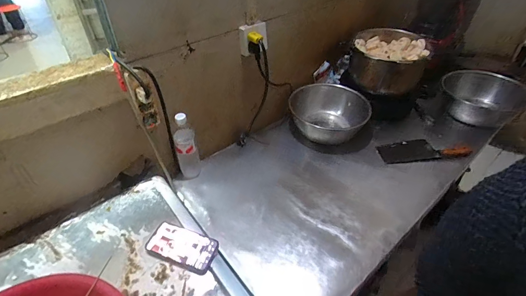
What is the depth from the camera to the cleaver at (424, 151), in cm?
106.3
